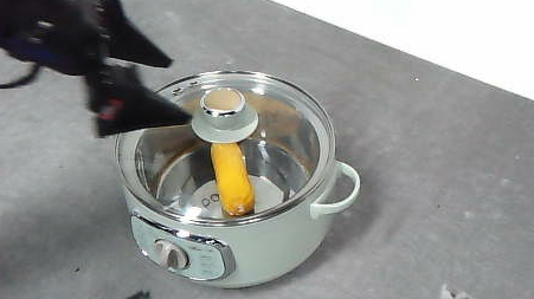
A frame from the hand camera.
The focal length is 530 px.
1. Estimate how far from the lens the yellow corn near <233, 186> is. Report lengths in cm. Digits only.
59.7
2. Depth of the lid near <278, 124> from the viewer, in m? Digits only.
0.654
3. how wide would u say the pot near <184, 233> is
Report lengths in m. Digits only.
0.242
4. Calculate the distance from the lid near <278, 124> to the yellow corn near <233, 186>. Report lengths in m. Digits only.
0.107
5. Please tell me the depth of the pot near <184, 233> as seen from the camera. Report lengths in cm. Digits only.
52.7
